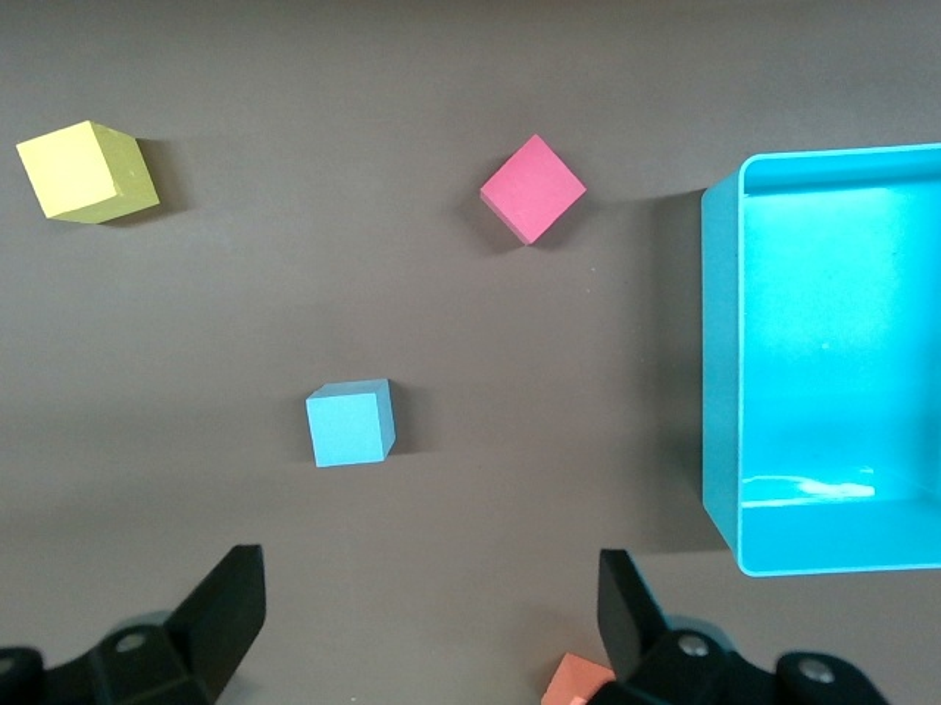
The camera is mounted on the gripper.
How deep is the blue block seen at (350, 419) relative to the fingertips, in the gripper's pointing direction in millimetres?
Answer: About 305 mm along the axis.
Lateral offset direction of the blue block seen at (350, 419) relative to the TCP: left or right?
Answer: Left, that's it.
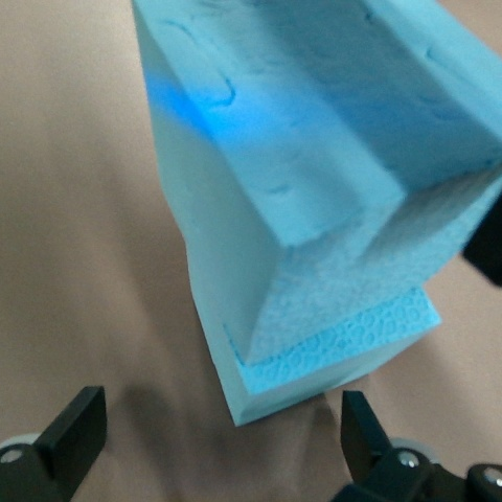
Lateral offset direction of the block seen at (340, 138) relative to the TCP: left or right?
Answer: Right, that's it.
